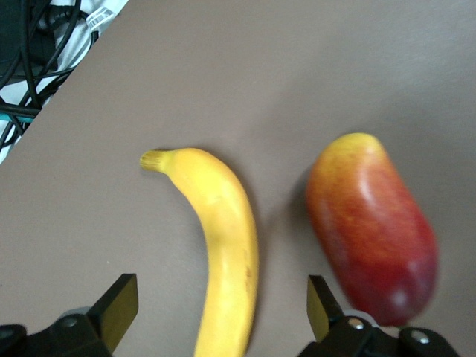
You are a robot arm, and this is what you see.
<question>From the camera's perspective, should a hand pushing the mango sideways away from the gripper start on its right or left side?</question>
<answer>left</answer>
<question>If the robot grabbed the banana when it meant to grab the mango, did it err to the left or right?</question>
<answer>left</answer>
